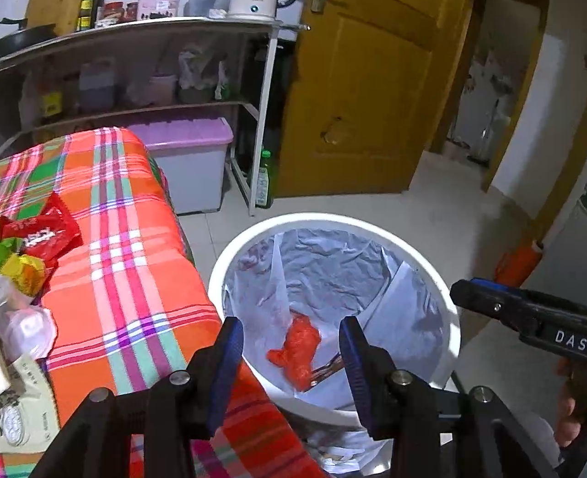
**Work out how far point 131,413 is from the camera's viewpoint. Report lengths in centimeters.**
5.9

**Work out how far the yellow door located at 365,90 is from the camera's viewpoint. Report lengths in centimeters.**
103.0

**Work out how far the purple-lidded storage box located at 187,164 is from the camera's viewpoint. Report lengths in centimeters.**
88.7

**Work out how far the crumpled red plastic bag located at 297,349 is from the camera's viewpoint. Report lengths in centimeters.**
37.8

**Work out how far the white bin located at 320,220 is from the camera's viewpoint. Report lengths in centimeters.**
33.5

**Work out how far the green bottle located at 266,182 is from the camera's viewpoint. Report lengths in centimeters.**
108.0

